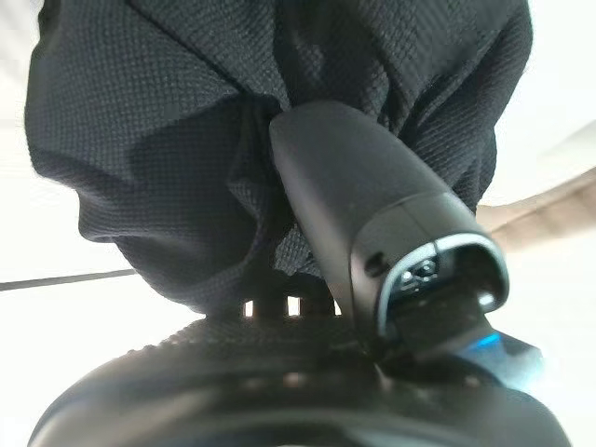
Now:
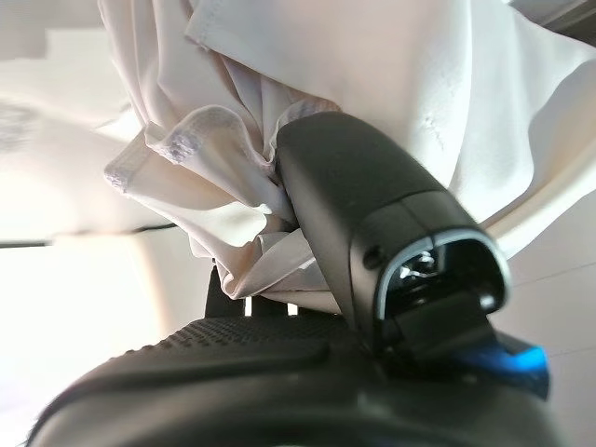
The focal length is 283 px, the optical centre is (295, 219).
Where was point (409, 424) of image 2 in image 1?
on the gripper
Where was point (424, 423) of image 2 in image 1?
on the gripper
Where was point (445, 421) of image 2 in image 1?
on the gripper
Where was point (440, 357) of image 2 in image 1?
on the gripper
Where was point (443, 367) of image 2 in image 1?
on the gripper
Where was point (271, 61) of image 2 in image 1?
out of view
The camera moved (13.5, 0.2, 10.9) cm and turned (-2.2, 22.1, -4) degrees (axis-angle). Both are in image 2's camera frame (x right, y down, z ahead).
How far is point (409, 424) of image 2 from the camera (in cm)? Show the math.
Same point in image 1: it moves with the camera, so can't triangulate
Depth ≈ 3.9 cm
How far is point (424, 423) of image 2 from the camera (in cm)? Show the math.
Same point in image 1: it moves with the camera, so can't triangulate
Depth ≈ 3.9 cm
